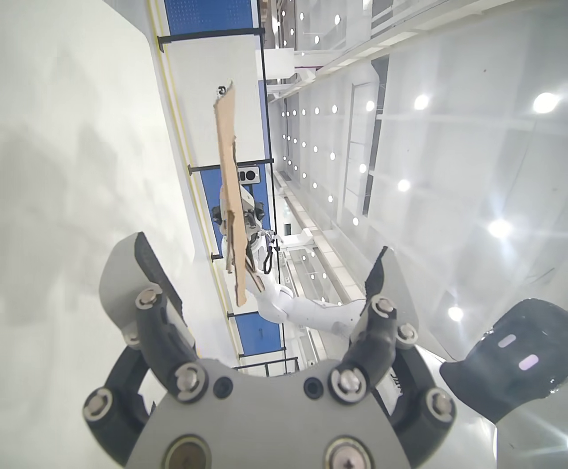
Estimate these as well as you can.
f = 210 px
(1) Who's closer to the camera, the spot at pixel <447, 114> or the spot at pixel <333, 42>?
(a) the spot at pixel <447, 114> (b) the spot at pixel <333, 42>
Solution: (a) the spot at pixel <447, 114>
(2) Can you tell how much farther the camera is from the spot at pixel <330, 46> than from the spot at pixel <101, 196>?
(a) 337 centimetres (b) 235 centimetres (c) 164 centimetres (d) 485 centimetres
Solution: (d) 485 centimetres
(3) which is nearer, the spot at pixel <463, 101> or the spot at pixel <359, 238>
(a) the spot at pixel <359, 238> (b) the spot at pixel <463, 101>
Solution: (b) the spot at pixel <463, 101>
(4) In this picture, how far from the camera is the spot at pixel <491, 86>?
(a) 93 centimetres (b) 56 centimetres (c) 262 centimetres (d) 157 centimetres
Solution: (c) 262 centimetres
